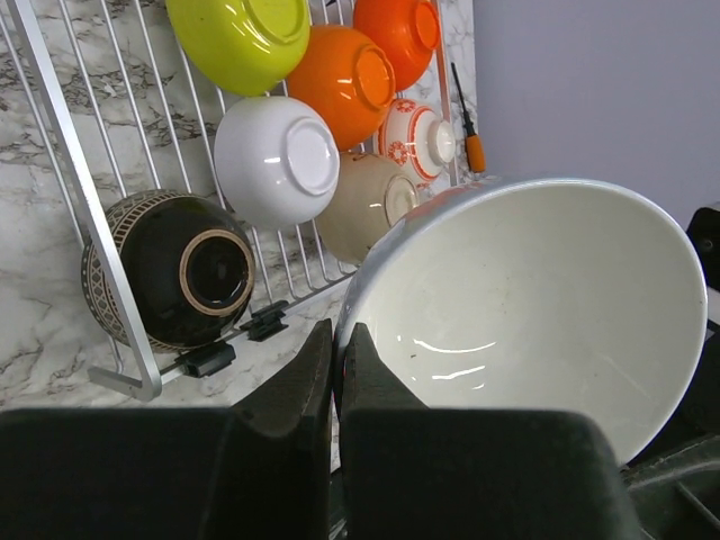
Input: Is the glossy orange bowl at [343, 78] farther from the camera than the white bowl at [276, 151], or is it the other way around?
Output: glossy orange bowl
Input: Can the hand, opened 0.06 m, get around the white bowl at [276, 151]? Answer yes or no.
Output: no
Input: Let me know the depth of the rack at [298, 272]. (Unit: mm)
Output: 470
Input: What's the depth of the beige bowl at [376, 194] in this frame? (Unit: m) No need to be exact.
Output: 0.40
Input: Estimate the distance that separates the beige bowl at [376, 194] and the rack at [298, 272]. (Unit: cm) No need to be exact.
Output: 13
